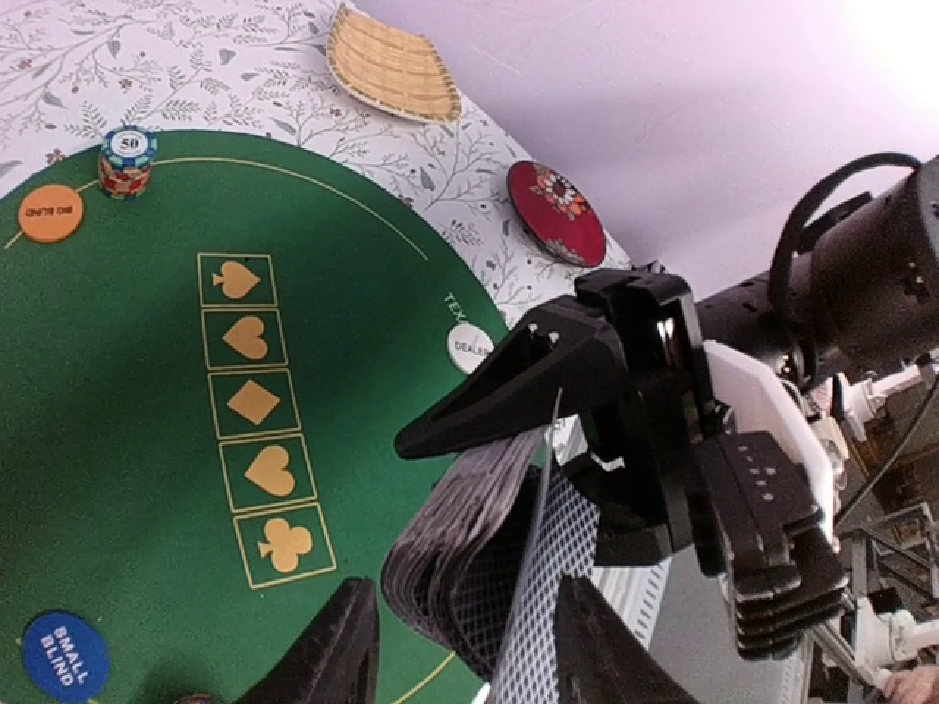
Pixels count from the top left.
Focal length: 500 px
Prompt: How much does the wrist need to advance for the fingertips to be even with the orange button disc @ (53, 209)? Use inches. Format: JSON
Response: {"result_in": 8.0}

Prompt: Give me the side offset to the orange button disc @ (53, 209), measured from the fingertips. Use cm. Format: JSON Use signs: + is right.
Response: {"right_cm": -28.2}

